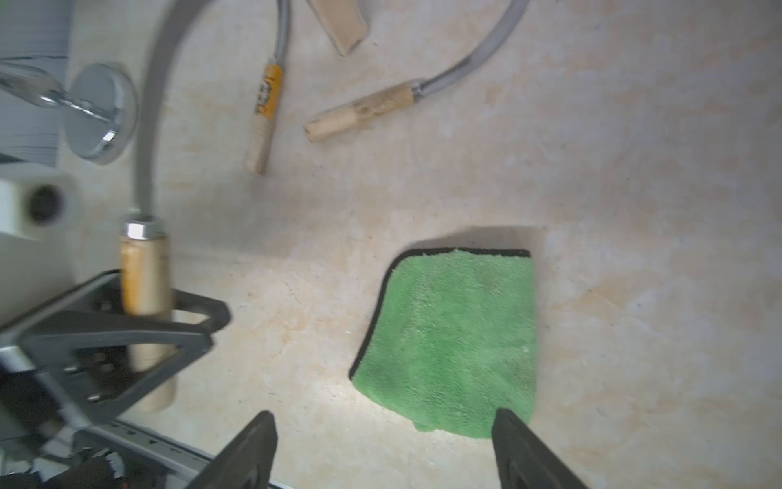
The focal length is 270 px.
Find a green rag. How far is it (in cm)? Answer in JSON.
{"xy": [444, 365], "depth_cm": 23.2}
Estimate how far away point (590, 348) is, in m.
0.237
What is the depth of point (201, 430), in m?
0.373
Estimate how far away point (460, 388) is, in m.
0.227
